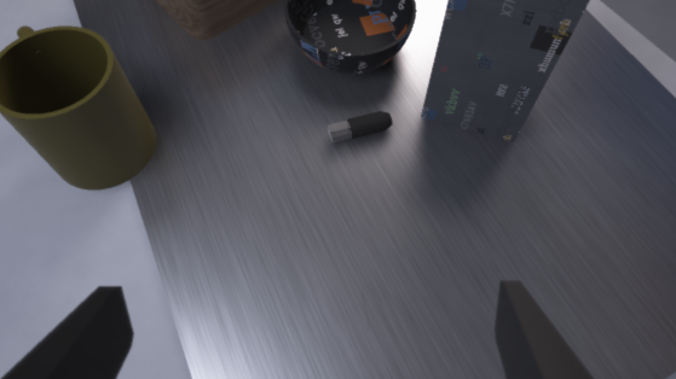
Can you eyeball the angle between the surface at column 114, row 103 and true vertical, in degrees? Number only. 0
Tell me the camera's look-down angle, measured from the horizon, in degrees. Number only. 63
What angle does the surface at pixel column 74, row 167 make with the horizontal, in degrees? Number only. 90
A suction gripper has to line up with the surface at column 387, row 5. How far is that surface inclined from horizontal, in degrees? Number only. 64
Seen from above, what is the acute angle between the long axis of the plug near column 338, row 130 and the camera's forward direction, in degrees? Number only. 74
